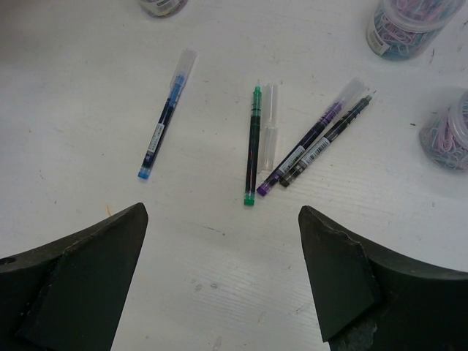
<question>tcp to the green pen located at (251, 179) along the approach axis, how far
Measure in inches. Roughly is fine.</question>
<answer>approx. 3 inches</answer>
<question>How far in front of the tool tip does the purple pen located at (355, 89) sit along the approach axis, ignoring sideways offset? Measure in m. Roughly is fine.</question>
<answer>approx. 0.16 meters</answer>
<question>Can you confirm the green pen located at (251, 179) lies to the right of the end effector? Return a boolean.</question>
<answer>true</answer>
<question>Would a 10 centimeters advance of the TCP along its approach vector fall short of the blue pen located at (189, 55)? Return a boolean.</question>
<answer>true</answer>
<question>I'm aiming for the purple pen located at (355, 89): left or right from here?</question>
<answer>right</answer>
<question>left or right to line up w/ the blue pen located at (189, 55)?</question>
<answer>left</answer>
